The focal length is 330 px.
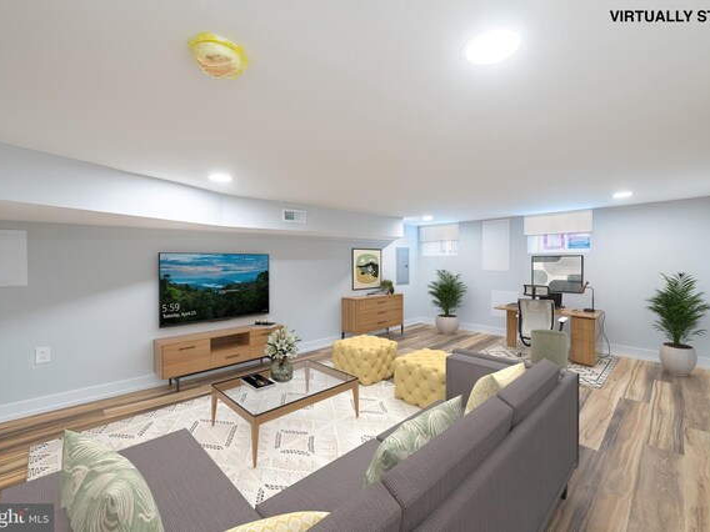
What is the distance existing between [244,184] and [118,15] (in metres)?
2.32

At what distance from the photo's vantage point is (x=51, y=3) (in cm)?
106

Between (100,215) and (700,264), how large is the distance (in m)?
6.80

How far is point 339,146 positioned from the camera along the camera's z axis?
2342 mm

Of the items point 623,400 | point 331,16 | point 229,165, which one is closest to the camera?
point 331,16

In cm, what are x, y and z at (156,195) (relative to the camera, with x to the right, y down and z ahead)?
(-180, -65, 313)

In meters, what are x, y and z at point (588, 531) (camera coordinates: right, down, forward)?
(1.27, 1.44, 1.76)

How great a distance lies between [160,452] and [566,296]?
227 inches

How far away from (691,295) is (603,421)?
2.77 meters

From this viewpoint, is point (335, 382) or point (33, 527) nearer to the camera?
point (33, 527)

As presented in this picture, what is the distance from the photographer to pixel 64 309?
3432 millimetres

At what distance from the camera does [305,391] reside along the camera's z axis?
2.86 meters

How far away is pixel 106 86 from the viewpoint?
1.55m

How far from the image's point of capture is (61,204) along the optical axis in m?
2.51

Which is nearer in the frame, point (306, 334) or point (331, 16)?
point (331, 16)

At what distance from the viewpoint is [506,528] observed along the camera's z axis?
128 cm

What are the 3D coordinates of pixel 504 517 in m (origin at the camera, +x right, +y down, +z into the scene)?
(0.58, 0.97, 1.26)

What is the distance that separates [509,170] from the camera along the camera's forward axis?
293 cm

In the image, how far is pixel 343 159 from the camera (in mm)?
2621

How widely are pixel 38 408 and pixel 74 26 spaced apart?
3.69m

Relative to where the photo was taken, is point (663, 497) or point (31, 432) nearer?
point (663, 497)

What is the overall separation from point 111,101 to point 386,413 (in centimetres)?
303

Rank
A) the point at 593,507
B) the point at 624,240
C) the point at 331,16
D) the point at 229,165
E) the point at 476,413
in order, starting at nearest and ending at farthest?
the point at 331,16 < the point at 476,413 < the point at 593,507 < the point at 229,165 < the point at 624,240
